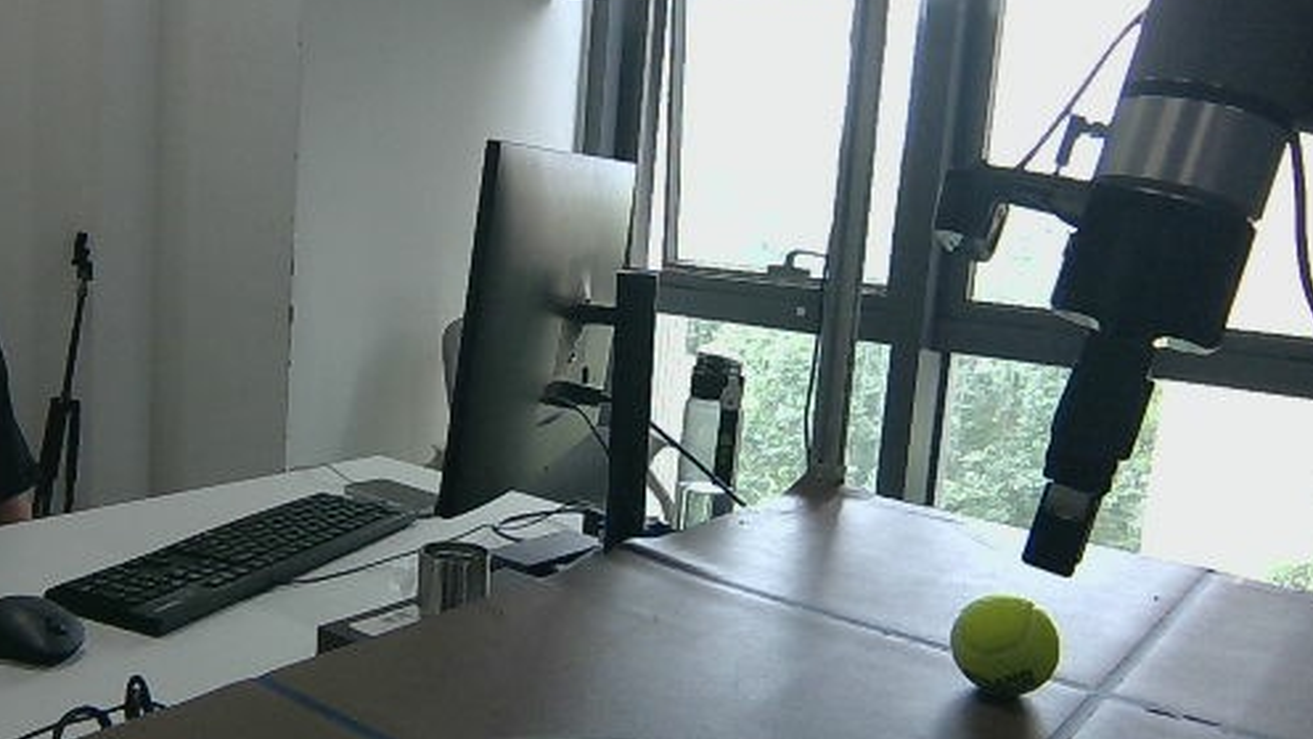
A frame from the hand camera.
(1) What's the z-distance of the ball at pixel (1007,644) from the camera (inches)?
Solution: 31.4 inches.
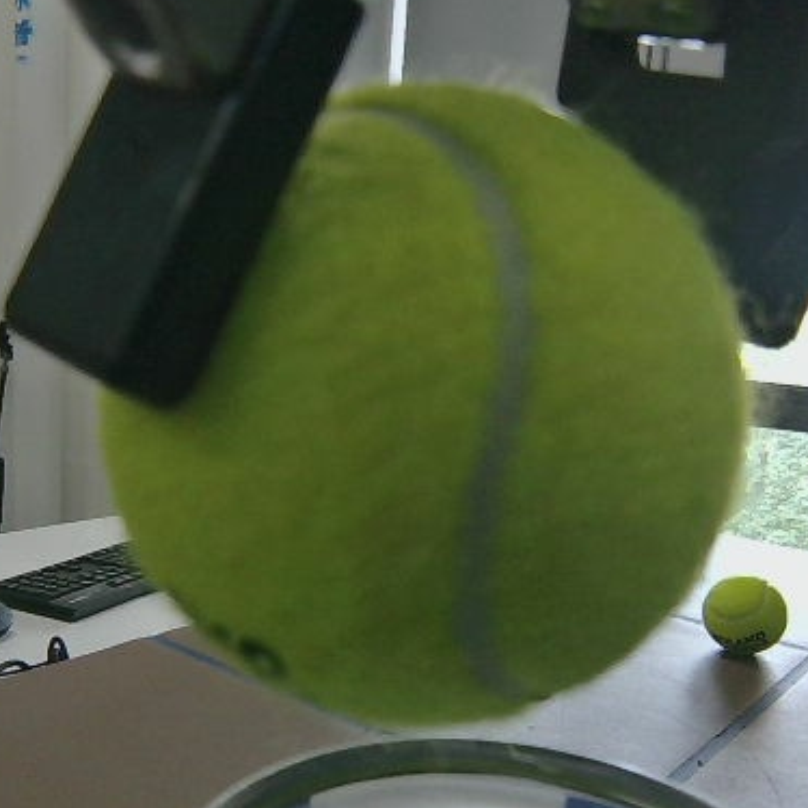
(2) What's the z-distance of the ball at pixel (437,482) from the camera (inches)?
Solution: 4.9 inches.
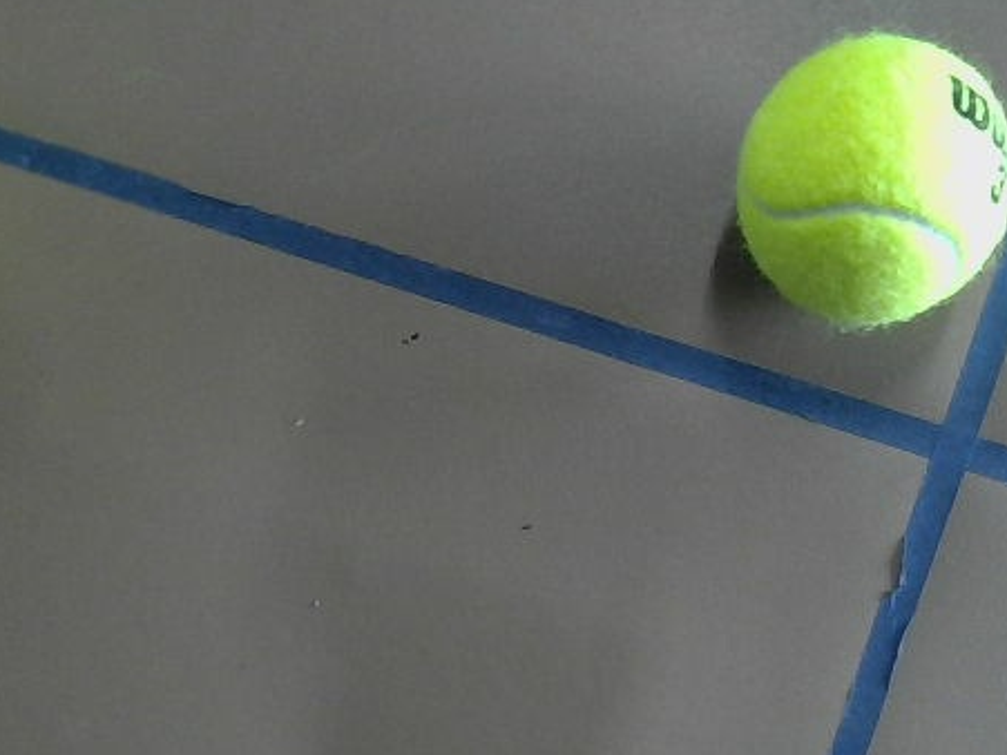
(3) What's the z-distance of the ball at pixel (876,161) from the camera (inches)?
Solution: 9.1 inches.
